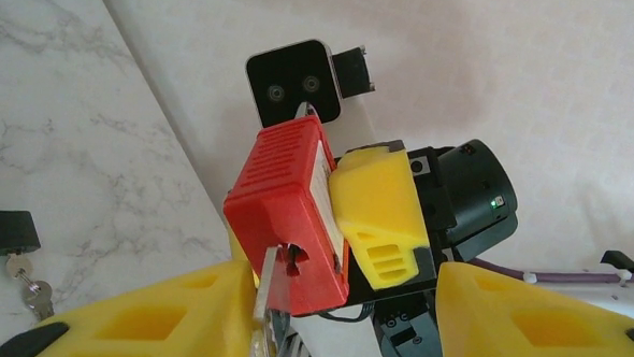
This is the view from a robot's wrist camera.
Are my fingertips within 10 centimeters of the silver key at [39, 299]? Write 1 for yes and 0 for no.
0

